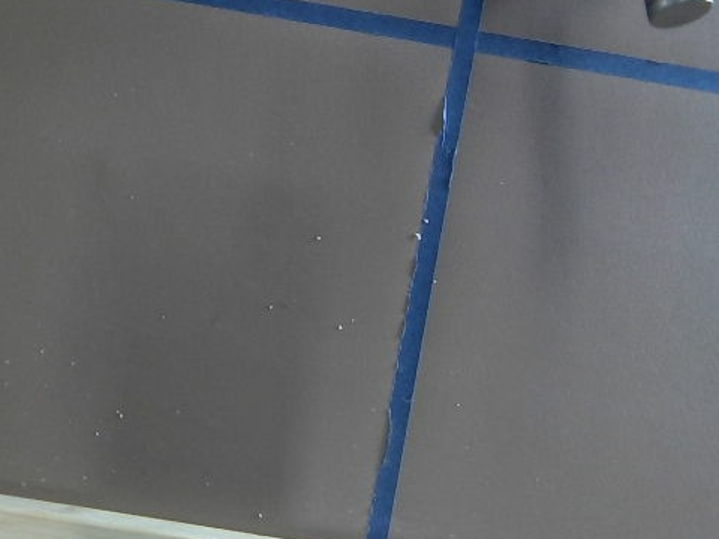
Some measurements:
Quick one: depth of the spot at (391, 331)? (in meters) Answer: approximately 0.327 meters
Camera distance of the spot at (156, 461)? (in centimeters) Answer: approximately 32.8 centimeters
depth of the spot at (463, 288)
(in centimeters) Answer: approximately 32.6 centimeters
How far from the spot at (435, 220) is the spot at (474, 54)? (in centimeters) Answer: approximately 8.1 centimeters
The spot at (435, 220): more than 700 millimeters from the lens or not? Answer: no
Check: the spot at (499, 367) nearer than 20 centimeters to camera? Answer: no
